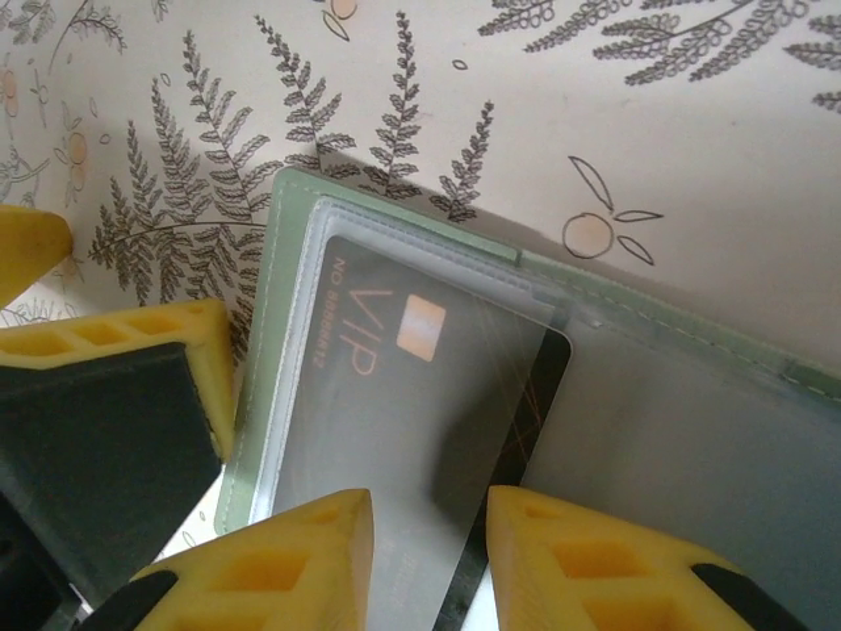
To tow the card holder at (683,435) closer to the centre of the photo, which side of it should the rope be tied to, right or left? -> Left
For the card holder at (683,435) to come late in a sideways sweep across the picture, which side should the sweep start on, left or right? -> Left
